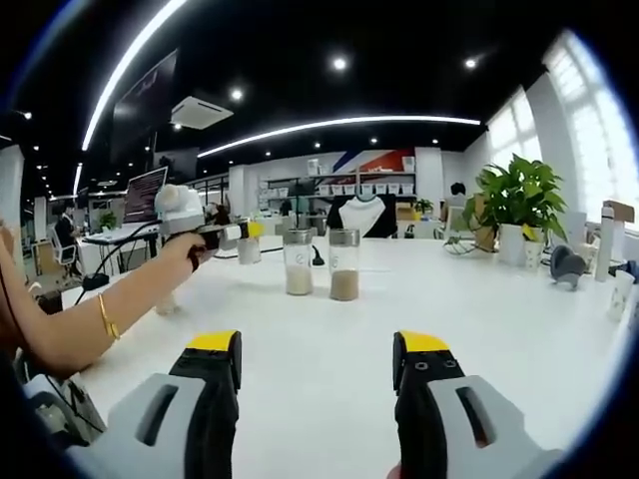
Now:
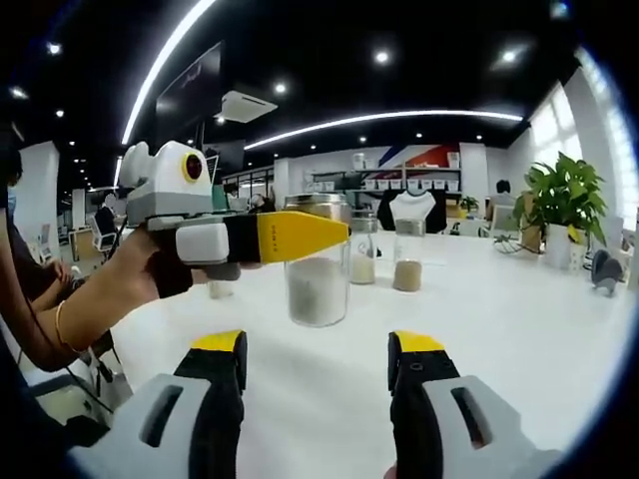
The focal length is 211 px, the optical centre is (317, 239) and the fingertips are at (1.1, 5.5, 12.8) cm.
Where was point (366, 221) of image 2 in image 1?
[300, 232]
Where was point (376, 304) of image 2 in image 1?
[314, 314]
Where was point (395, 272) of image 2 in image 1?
[332, 282]
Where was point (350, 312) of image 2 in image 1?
[288, 323]
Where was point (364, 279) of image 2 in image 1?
[301, 290]
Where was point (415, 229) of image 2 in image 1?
[348, 239]
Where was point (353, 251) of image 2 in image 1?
[290, 263]
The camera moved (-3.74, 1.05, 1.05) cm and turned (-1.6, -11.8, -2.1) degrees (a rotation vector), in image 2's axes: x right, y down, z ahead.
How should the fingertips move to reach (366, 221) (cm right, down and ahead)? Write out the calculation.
Match in image 1: (300, 232)
Lens distortion: too large to triangulate
Depth: about 35.9 cm
Right of the camera: about 8.6 cm
Down from the camera: about -3.2 cm
From the fingertips = (right, down, depth) - fingertips = (8.6, -3.2, 35.9) - (1.1, 5.5, 12.8) = (7.5, -8.7, 23.1) cm
Would the fingertips close on that exact spot? no
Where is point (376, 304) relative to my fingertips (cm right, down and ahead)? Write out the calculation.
Match in image 1: (314, 314)
Lens distortion: too large to triangulate
Depth: about 30.0 cm
Right of the camera: about 9.0 cm
Down from the camera: about 9.9 cm
From the fingertips = (right, down, depth) - fingertips = (9.0, 9.9, 30.0) - (1.1, 5.5, 12.8) = (7.9, 4.4, 17.2) cm
Would the fingertips close on that exact spot? no
